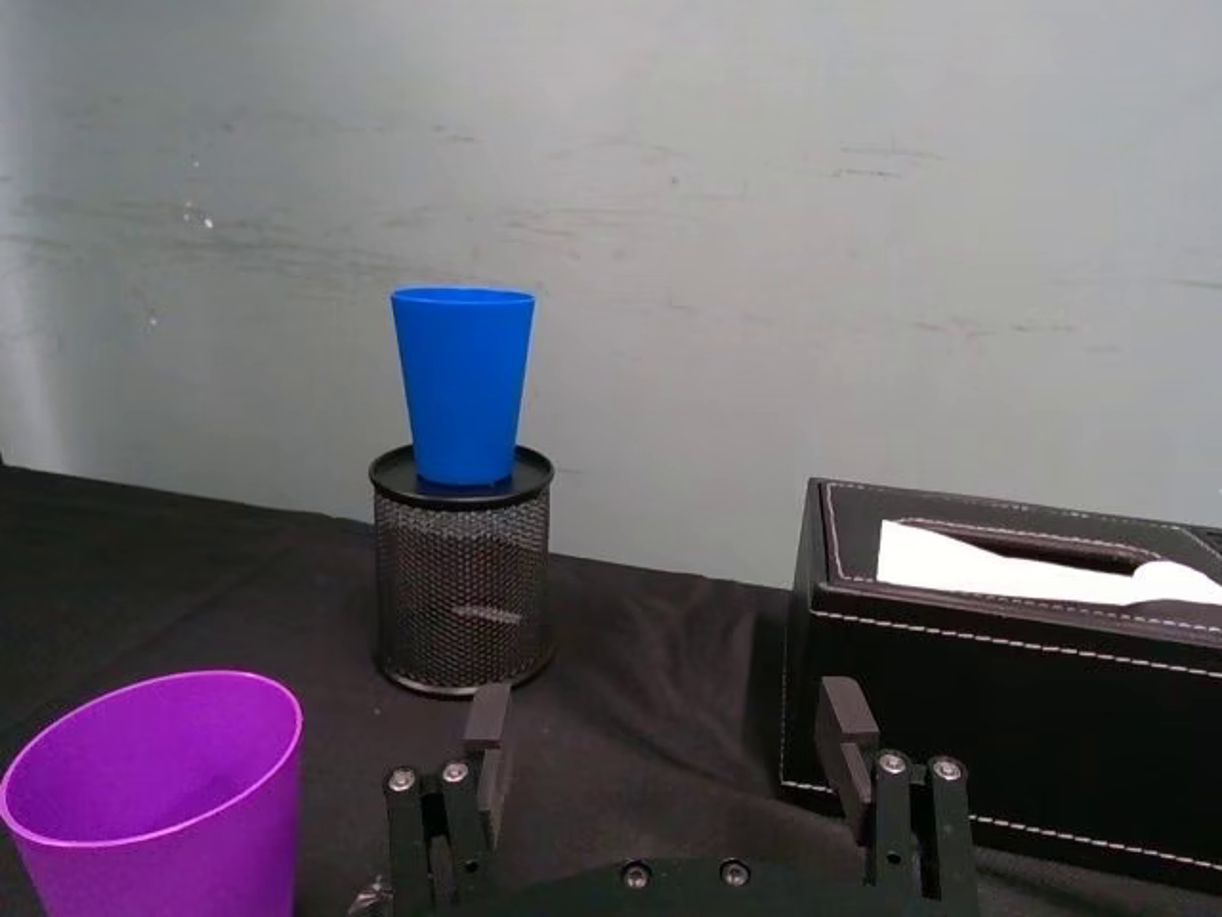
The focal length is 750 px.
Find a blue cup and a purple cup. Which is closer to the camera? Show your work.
Blue cup: at (464, 339), depth ≈ 30.2 cm
Purple cup: at (149, 803), depth ≈ 21.1 cm
Compare the depths: 21.1 < 30.2
Closer to the camera: purple cup
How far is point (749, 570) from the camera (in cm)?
78.7
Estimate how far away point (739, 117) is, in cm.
66.1
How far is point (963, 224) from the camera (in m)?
0.649
